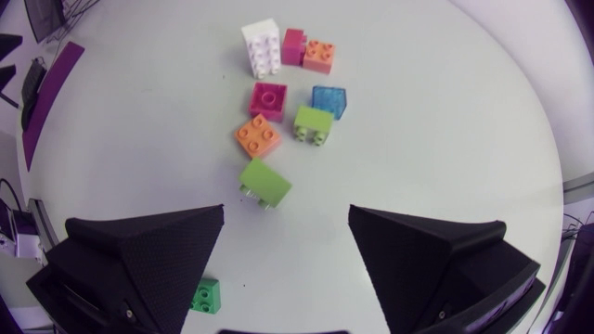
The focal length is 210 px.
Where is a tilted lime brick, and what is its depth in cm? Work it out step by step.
Position in the image: (264, 182)
Edges: (244, 170), (282, 199)
Size in the image = sqrt((282 - 244)^2 + (199 - 170)^2) = 48 px
True size ≈ 3.1 cm
Distance = focal length * true size / size in the image = 210 * 3.1 / 48 = 13.6 cm
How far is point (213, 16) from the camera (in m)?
0.257
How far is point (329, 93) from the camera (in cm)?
18.5
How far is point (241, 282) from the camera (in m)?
0.172
